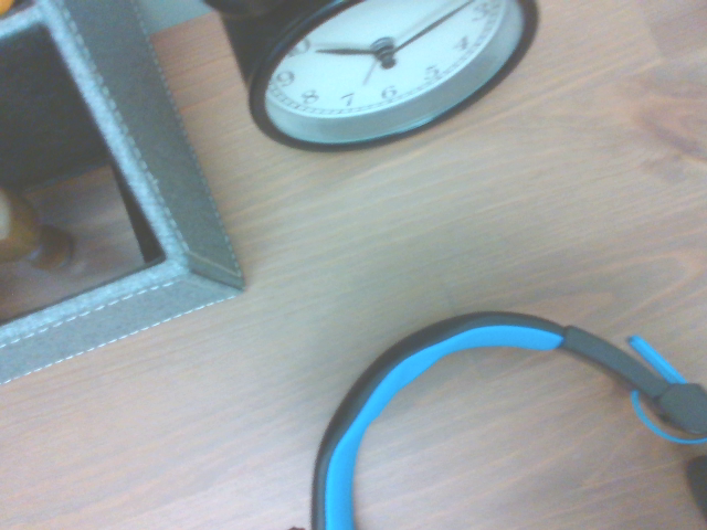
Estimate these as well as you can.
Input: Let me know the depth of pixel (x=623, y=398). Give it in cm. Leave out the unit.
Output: 24.9
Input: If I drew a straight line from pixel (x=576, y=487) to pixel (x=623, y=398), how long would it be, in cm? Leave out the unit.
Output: 3.7
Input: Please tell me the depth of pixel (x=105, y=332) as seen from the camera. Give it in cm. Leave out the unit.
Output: 23.2
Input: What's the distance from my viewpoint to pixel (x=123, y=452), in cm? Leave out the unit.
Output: 25.3
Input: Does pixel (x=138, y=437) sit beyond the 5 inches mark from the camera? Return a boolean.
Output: true
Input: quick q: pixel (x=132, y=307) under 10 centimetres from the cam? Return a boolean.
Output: false
